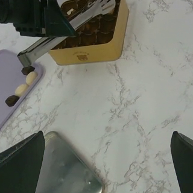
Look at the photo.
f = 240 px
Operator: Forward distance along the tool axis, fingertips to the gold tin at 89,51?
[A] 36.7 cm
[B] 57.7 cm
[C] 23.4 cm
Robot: A
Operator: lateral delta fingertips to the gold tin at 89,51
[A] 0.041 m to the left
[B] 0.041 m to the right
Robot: A
